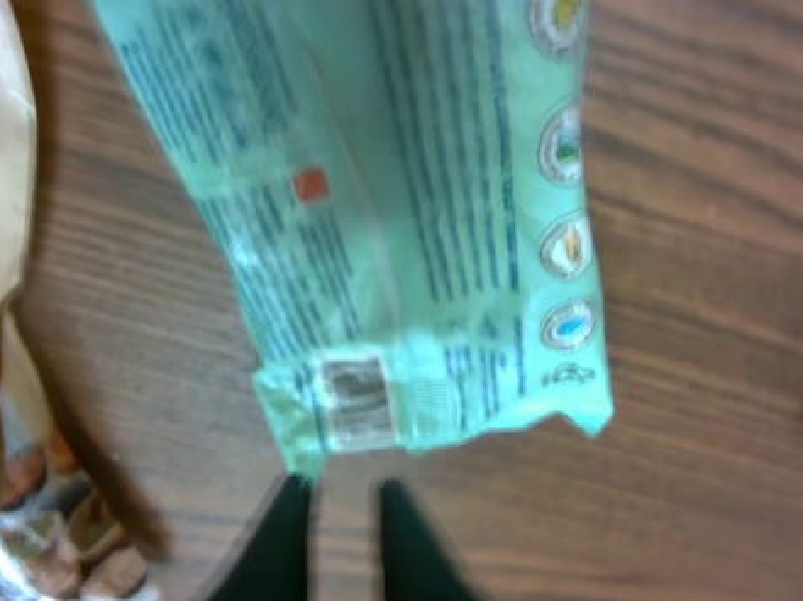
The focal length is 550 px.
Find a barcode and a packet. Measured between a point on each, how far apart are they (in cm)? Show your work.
Barcode: pixel (361, 429), depth ≈ 12.5 cm
Packet: pixel (366, 119), depth ≈ 8.5 cm
Offset in the image plane ≈ 5.7 cm
Depth offset = 12.5 − 8.5 = 4.0 cm
Straight-line distance = √(offset in the image plane² + depth offset²) = √(5.7² + 4.0²) = 7.0 cm
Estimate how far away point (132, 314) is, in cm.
13.7
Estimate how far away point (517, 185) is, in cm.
8.9
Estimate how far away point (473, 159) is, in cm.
8.8
